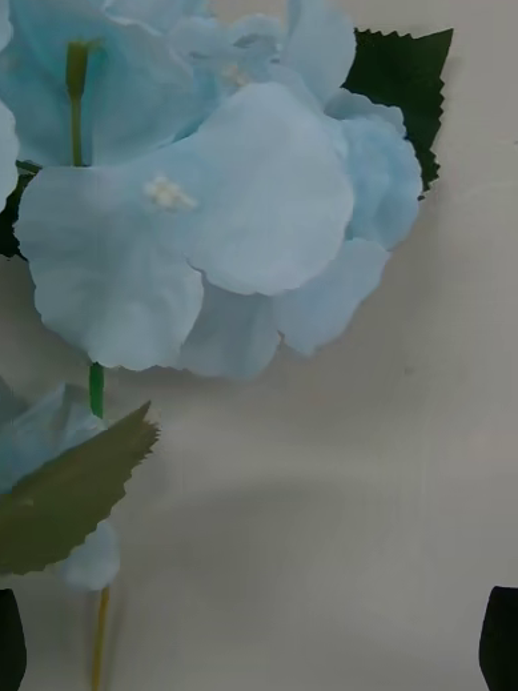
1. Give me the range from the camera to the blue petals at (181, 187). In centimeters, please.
9.1cm.
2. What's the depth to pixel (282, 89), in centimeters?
9.0cm.
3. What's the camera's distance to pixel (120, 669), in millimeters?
200mm.
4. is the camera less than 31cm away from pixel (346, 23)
Yes.
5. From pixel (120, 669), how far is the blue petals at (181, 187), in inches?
7.6in.
